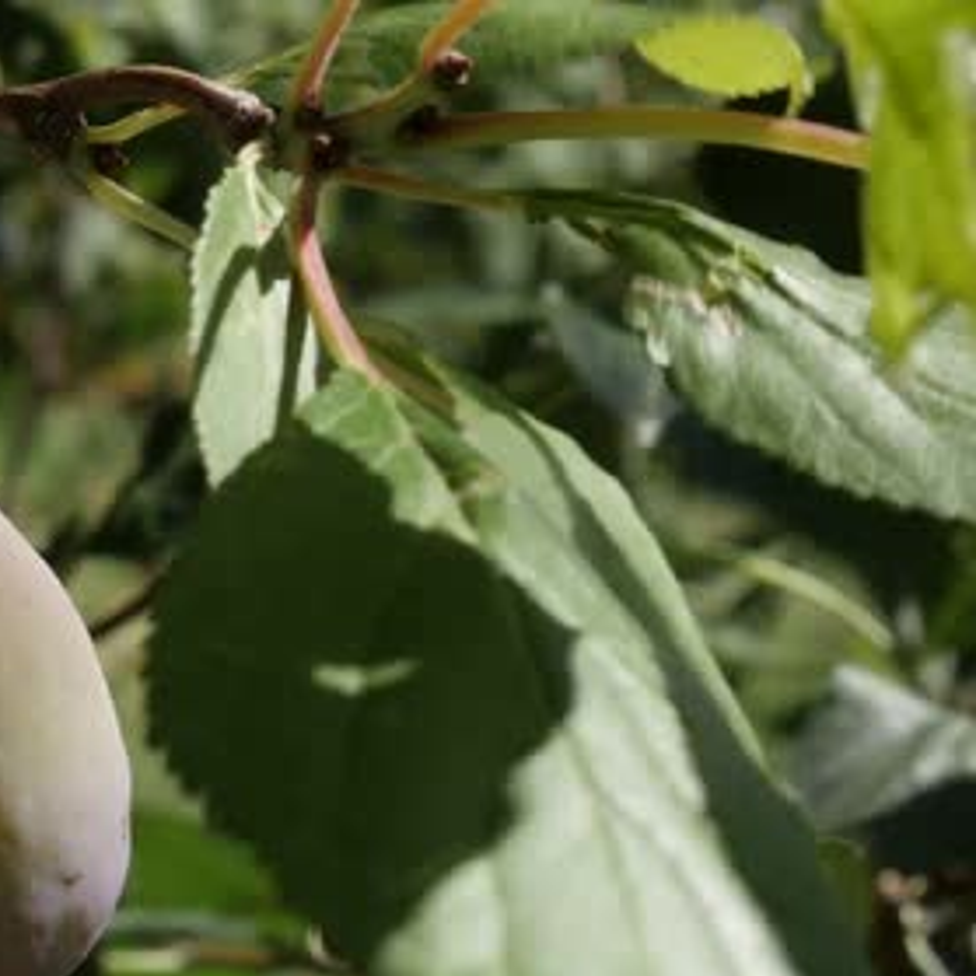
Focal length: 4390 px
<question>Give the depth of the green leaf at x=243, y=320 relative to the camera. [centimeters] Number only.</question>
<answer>34.8</answer>
